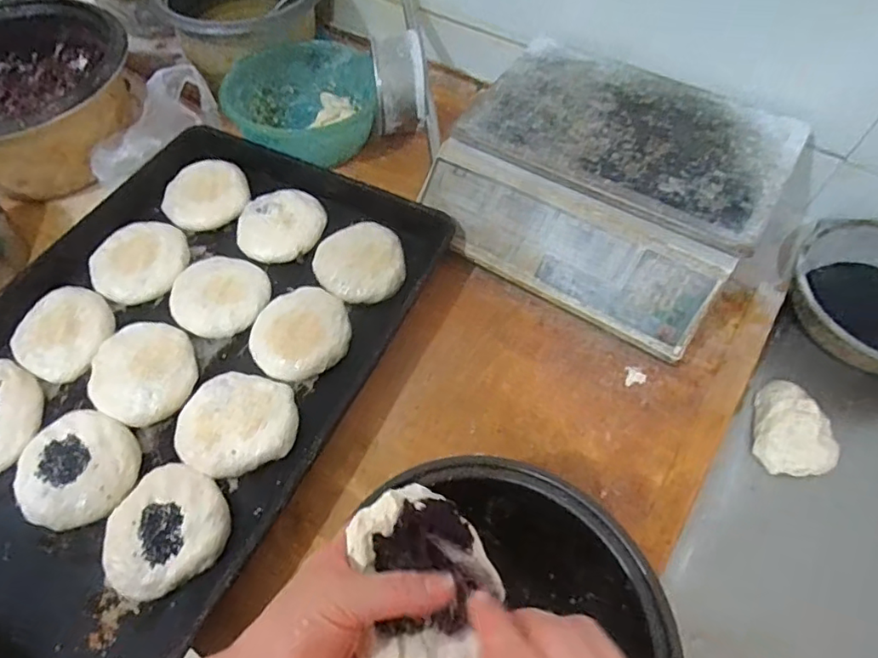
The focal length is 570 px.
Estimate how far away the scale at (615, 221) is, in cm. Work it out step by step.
Edge pixels: (457, 121), (772, 278)
Physical size ≈ 43.0 cm
Apparent size = √((772 − 457)² + (278 − 121)²) = 352 px
Depth = focal length × physical size / apparent size = 570 × 43.0 / 352 = 69.6 cm
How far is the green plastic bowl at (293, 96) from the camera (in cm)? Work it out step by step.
Edge pixels: (218, 102), (378, 102)
Physical size ≈ 24.7 cm
Apparent size = 378 − 218 = 160 px
Depth = focal length × physical size / apparent size = 570 × 24.7 / 160 = 88.0 cm
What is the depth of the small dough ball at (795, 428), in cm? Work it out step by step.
Edge pixels: (791, 381), (792, 477)
Physical size ≈ 10.1 cm
Apparent size = √((792 − 791)² + (477 − 381)²) = 96 px
Depth = focal length × physical size / apparent size = 570 × 10.1 / 96 = 60.0 cm
